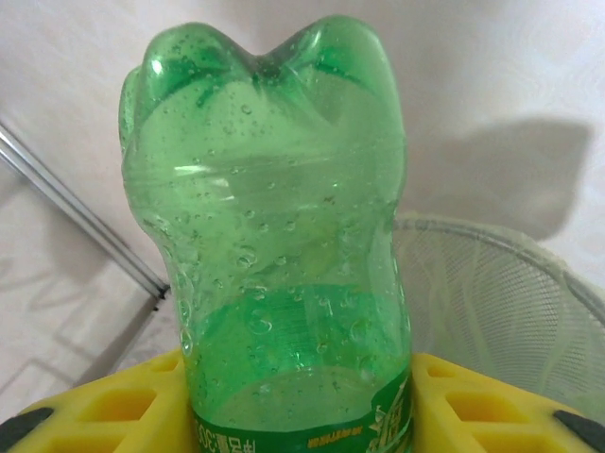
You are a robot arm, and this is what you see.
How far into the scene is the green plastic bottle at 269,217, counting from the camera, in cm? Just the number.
7.0
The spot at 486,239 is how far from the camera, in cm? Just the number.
24.0
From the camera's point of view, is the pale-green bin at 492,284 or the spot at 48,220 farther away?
spot at 48,220
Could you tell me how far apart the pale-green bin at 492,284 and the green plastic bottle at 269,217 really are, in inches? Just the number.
8.7
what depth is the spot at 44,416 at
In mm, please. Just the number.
61
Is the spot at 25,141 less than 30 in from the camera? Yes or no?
Yes.
